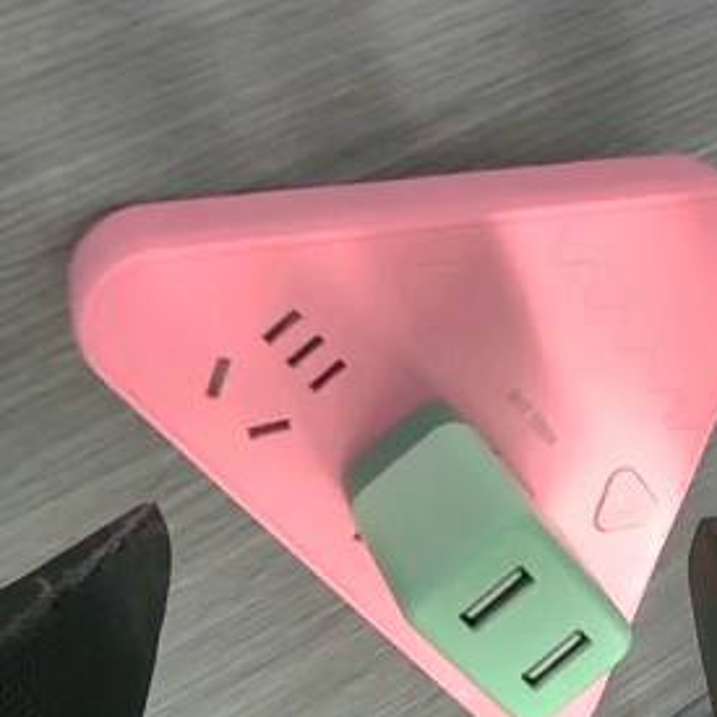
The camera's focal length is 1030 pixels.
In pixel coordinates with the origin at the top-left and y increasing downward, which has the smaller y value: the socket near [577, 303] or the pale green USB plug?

the socket

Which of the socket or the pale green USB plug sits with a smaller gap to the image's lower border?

the pale green USB plug

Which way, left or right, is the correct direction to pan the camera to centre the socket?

right

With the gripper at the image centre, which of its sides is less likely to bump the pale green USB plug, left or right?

left

